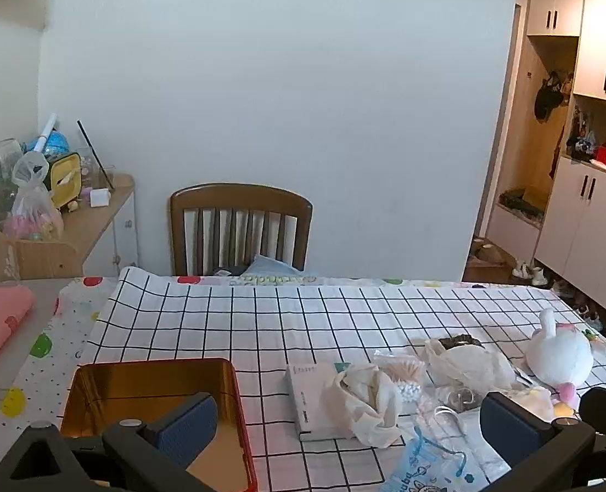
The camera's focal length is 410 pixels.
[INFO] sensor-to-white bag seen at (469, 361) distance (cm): 49.3
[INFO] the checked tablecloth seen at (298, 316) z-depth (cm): 64.4
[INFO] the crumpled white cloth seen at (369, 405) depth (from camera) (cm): 42.3
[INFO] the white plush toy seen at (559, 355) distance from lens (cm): 48.0
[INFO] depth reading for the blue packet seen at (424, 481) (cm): 34.7
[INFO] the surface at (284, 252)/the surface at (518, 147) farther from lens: surface at (518, 147)
